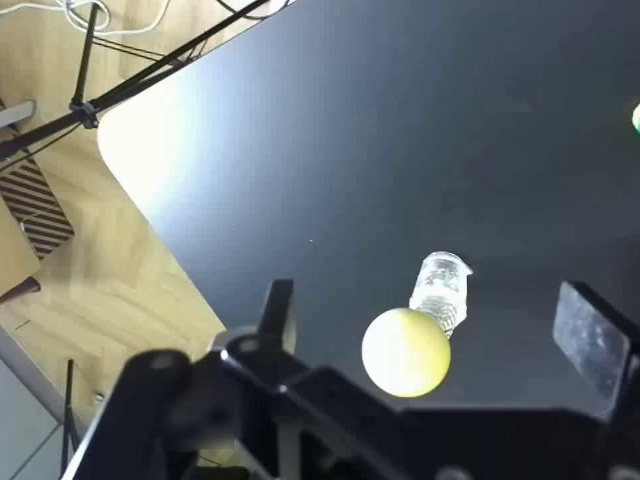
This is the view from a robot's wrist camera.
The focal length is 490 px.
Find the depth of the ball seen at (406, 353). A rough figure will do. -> 38 cm.
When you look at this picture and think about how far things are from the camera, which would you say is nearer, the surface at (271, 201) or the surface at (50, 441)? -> The surface at (271, 201).
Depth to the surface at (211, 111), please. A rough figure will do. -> 52 cm.
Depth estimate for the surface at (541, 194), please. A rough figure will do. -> 46 cm.
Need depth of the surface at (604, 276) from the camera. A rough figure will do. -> 49 cm.
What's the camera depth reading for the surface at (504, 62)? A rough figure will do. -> 41 cm.
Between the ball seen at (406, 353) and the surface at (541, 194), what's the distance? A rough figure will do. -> 21 cm.
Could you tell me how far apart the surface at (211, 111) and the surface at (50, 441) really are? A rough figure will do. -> 300 cm.
